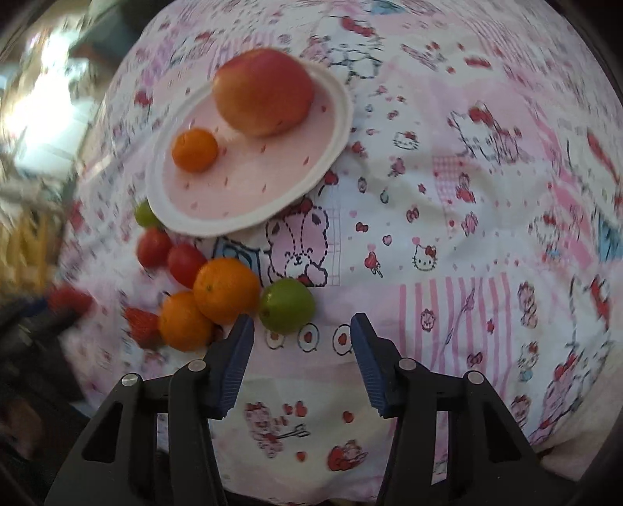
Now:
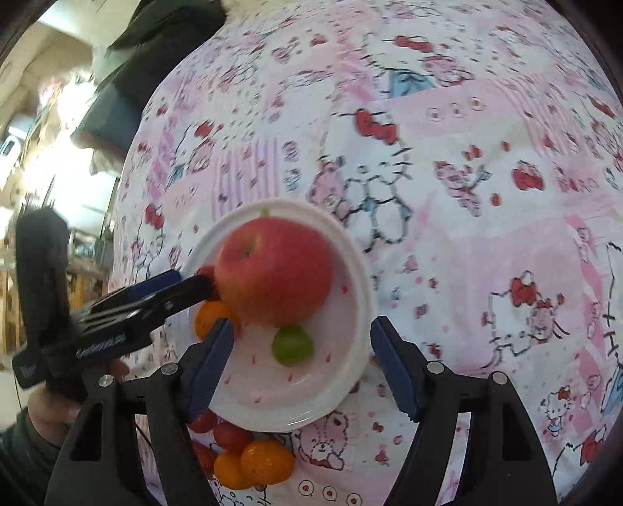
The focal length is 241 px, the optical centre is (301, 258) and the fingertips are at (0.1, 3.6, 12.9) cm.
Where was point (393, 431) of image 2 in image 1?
[380, 230]
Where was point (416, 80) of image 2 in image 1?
[394, 7]
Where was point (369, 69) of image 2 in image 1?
out of view
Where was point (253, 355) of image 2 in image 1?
[226, 178]
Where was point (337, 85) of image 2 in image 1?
[329, 5]
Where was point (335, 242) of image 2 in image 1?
[318, 76]
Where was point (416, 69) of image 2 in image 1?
[395, 3]
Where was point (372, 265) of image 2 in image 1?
[350, 91]
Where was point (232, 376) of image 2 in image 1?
[200, 202]
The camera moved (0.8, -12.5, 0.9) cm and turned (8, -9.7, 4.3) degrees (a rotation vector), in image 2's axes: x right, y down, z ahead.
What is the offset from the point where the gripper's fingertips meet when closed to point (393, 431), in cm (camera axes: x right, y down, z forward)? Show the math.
Match in image 1: (380, 230)
Lens distortion: too large to triangulate
Estimated depth ≈ 12.7 cm
Right of the camera ≈ 6.4 cm
Down from the camera ≈ 12.0 cm
From the fingertips = (right, down, depth) - fingertips = (6.4, 12.0, 12.7) - (0.1, 3.6, 12.9) = (6.3, 8.4, -0.2) cm
Between the fingers? no
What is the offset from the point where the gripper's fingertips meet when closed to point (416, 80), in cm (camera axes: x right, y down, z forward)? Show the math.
Match in image 1: (394, 7)
Lens distortion: too large to triangulate
Estimated depth ≈ 16.7 cm
Right of the camera ≈ 11.3 cm
Down from the camera ≈ -17.6 cm
From the fingertips = (right, down, depth) - fingertips = (11.3, -17.6, 16.7) - (0.1, 3.6, 12.9) = (11.2, -21.2, 3.8) cm
Between the fingers? no
